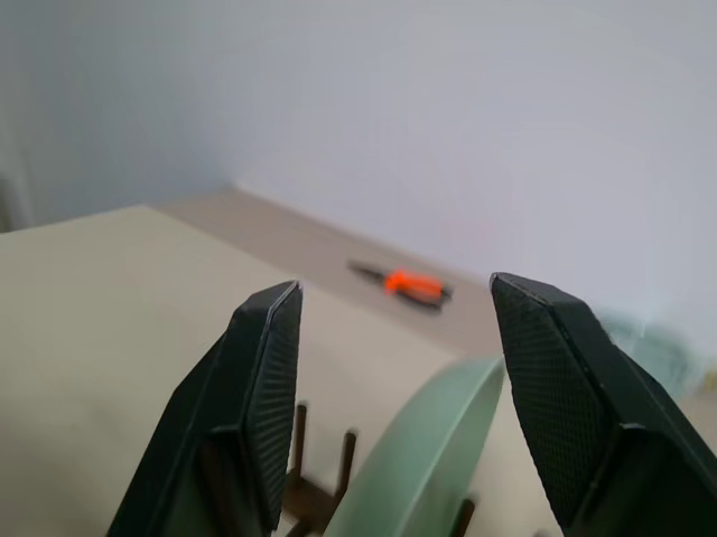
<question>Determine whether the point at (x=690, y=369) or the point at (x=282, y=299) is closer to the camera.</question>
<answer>the point at (x=282, y=299)</answer>
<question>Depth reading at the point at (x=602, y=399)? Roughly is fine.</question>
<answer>6 cm</answer>
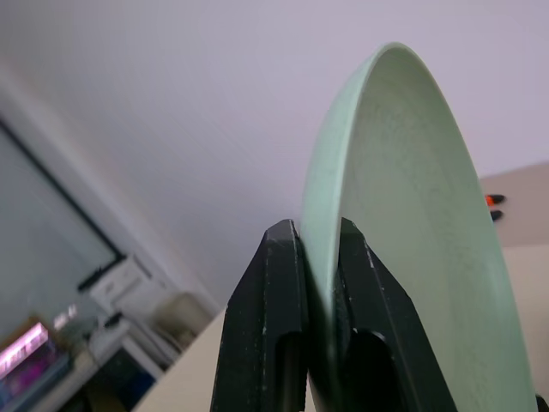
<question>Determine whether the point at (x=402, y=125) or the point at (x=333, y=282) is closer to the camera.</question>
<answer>the point at (x=333, y=282)</answer>
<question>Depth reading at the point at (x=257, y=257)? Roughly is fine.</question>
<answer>7 cm</answer>
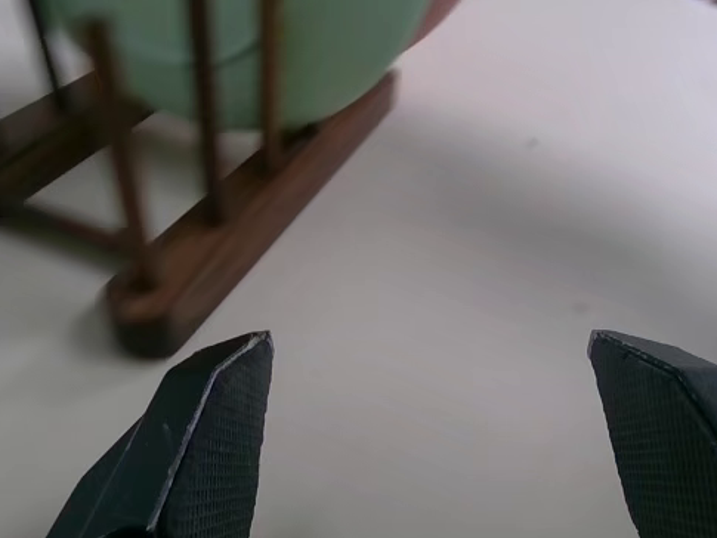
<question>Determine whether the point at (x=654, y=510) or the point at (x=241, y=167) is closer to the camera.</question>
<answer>the point at (x=654, y=510)</answer>
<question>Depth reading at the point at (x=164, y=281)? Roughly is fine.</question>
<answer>19 cm</answer>
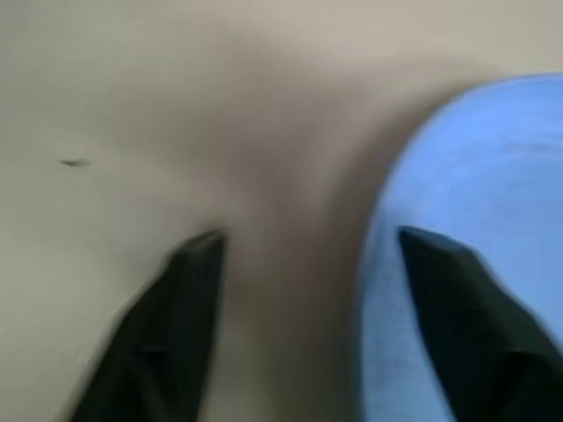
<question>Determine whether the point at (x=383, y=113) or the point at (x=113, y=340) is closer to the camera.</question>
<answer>the point at (x=113, y=340)</answer>
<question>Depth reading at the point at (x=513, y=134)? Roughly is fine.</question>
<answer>13 cm</answer>
